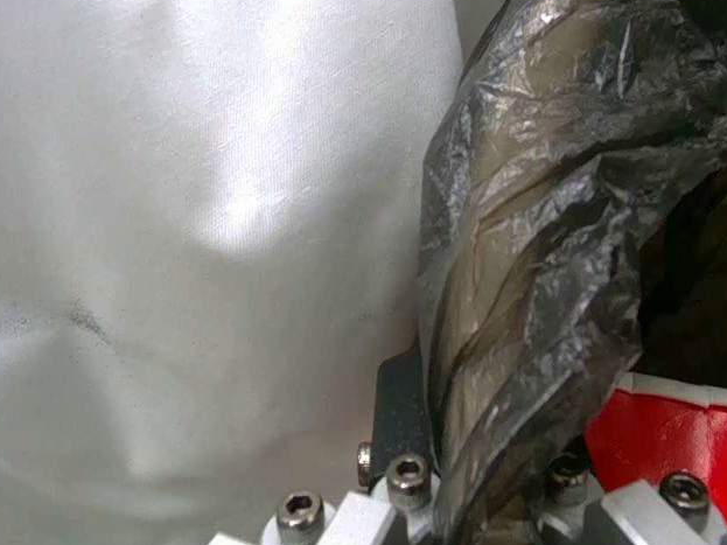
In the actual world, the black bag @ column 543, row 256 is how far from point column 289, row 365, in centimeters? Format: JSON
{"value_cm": 6.4}
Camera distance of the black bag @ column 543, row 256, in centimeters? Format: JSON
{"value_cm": 9.3}
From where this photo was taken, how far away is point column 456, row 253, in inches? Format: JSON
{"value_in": 3.9}
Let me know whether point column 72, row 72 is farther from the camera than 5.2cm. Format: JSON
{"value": true}
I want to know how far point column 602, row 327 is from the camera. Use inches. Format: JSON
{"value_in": 3.4}
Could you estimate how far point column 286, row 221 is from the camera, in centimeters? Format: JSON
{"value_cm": 11.6}
